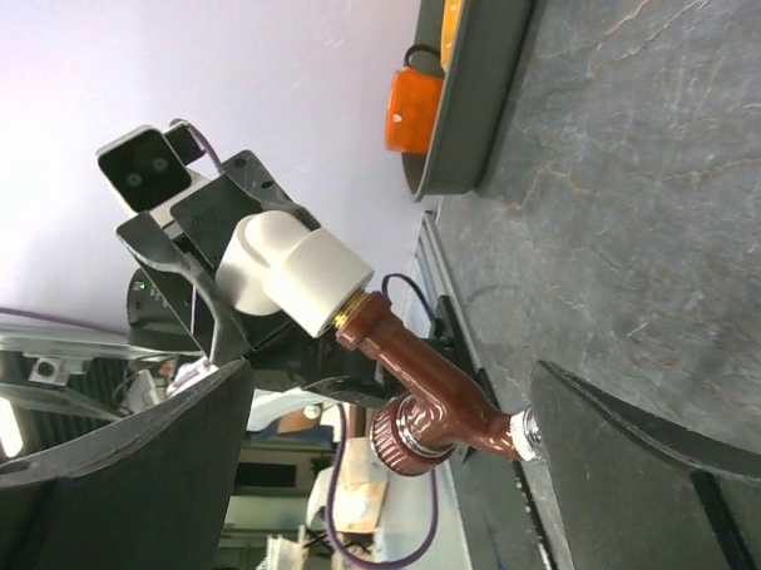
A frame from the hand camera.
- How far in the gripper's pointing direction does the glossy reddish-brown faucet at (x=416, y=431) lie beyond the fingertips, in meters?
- 0.012 meters.
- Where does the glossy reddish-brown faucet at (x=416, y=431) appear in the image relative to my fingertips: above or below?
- Below.
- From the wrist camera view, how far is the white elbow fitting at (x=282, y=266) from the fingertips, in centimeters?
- 7.4 centimeters.
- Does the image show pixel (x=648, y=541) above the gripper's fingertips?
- No.
